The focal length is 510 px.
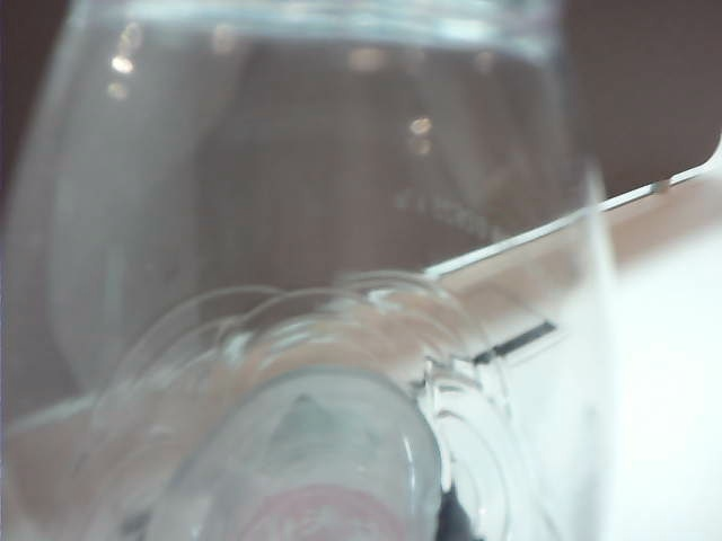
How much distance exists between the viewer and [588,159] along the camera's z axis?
0.552m

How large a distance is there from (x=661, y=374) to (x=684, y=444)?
0.068 m

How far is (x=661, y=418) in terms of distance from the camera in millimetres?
350

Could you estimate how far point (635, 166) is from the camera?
601 mm

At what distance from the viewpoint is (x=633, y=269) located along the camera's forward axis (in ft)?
1.689

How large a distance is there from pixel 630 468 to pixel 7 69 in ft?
1.426

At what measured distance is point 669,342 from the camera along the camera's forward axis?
16.39 inches

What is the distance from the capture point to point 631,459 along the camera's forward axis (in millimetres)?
325

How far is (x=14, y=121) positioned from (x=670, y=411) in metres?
0.458

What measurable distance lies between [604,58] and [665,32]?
0.273 feet

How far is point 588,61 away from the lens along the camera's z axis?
19.14 inches

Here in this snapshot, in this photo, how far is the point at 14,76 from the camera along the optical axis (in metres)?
0.288

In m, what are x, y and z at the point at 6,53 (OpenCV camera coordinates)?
(-0.201, -0.121, 0.281)

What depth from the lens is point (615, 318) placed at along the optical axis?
0.450 m

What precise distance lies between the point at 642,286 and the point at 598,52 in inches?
8.88

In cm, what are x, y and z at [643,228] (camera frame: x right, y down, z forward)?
(31.1, -5.0, 58.6)

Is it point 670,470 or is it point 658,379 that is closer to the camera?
point 670,470

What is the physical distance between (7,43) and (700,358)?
50.7 cm

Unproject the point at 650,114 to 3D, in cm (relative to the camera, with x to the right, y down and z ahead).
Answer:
(30.7, -17.3, 56.6)
